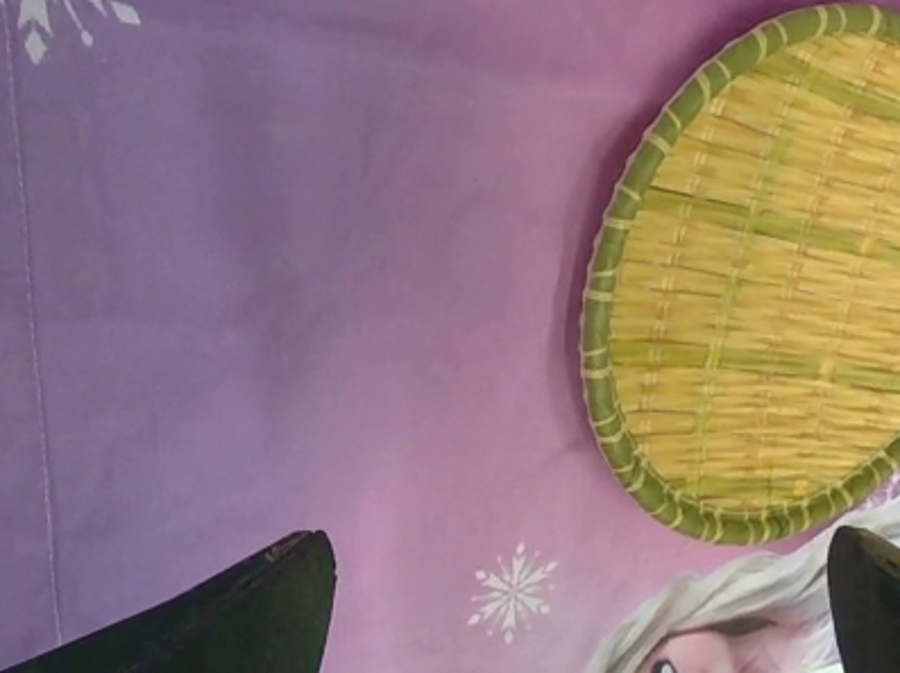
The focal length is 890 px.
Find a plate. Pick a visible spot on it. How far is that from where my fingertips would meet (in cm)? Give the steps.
Where the fingertips would meet: at (577, 553), depth ≈ 14.9 cm
Plate: at (799, 275), depth ≈ 30.3 cm
Ahead = object depth - fingertip depth = 30.3 - 14.9 = 15.4 cm
Right of the fingertips ≈ 7.7 cm
Down from the fingertips ≈ -7.5 cm
Distance = sqrt(ahead^2 + right^2 + down^2) = sqrt(15.4^2 + 7.7^2 + (-7.5)^2) = 18.8 cm
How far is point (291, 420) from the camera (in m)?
0.235
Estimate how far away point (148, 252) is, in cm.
20.4
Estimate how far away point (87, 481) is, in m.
0.216
